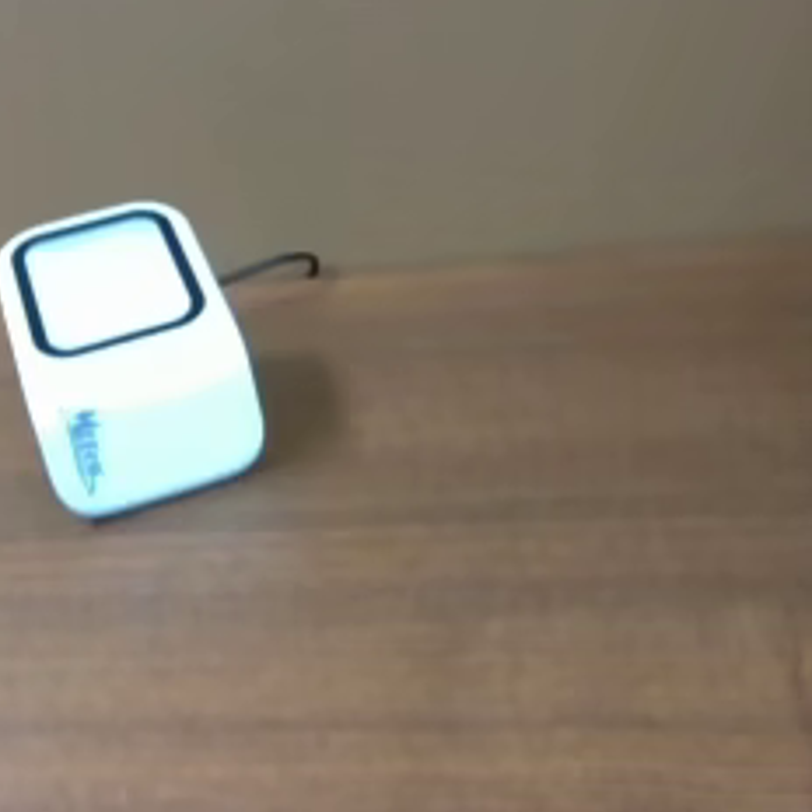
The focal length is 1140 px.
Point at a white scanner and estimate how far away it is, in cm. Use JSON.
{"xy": [127, 344], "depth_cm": 45.7}
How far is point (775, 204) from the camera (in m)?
0.590
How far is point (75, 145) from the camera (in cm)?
62.0
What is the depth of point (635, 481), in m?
0.427
